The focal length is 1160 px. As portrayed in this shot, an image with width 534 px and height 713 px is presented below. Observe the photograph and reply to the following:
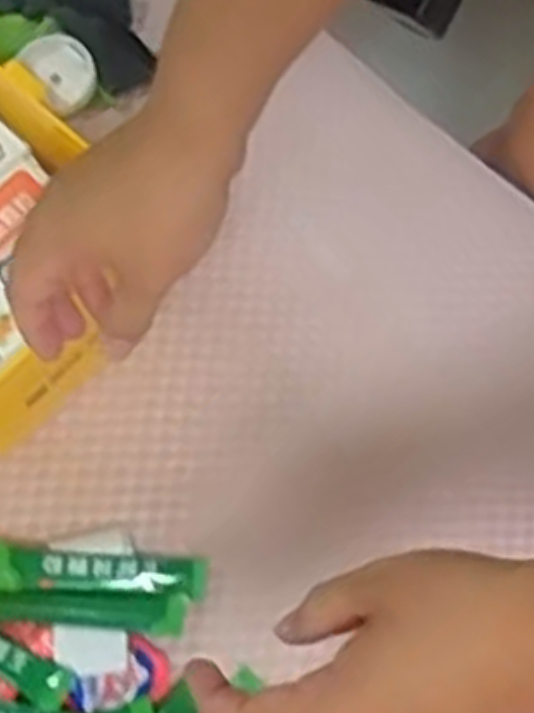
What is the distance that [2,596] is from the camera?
0.646 m

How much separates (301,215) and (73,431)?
0.645ft

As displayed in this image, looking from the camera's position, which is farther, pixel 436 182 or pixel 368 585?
pixel 436 182

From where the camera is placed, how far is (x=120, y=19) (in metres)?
0.756

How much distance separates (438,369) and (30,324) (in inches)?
11.73

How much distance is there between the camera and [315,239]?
2.424 feet

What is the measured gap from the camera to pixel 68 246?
46.1 centimetres

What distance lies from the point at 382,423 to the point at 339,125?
20.1 cm

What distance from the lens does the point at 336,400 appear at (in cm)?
70.8

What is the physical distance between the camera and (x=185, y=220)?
1.442 feet

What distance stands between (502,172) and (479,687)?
1.612ft

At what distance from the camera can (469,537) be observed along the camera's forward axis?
677 millimetres

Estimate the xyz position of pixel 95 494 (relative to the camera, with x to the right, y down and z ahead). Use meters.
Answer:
(-0.099, 0.079, 0.684)

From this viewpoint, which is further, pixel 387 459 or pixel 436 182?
pixel 436 182

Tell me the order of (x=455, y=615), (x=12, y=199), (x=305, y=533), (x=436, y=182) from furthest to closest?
(x=436, y=182)
(x=305, y=533)
(x=12, y=199)
(x=455, y=615)

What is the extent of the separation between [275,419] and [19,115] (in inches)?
9.13

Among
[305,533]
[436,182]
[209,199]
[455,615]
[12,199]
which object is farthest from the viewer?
[436,182]

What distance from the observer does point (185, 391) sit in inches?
27.70

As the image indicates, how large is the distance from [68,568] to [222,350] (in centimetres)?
15.7

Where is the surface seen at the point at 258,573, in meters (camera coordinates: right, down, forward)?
(-0.004, 0.124, 0.672)

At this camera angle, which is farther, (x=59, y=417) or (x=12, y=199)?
(x=59, y=417)

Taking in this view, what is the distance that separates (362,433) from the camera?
70.0 cm

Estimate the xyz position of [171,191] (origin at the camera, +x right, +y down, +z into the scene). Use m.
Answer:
(-0.035, -0.062, 0.433)
